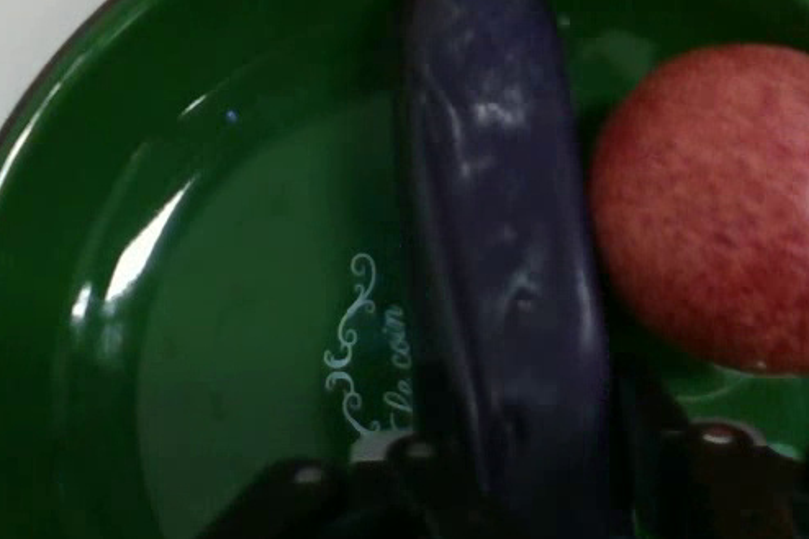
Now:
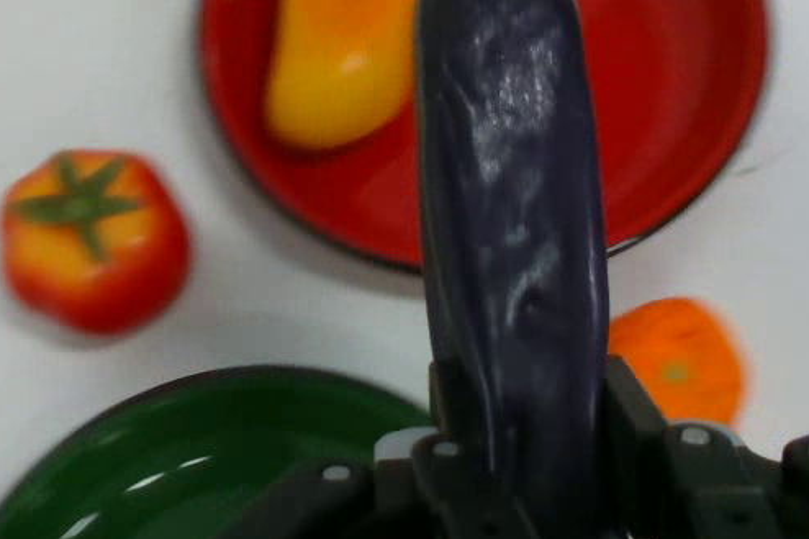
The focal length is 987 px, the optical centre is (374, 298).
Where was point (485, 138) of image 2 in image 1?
moved
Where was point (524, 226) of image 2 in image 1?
moved
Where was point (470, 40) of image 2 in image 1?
moved
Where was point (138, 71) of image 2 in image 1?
out of view
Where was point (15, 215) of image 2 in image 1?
out of view
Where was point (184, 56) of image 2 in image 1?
out of view
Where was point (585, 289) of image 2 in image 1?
moved
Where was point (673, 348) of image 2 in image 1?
out of view
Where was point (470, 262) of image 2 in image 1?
moved
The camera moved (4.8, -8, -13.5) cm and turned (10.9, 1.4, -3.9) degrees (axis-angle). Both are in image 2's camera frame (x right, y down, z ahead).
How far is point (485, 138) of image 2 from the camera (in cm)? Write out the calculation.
In image 1: it moved, so can't triangulate
Depth by eye ~ 17.7 cm
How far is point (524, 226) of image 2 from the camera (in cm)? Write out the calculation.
In image 1: it moved, so can't triangulate
Depth by eye ~ 17.7 cm
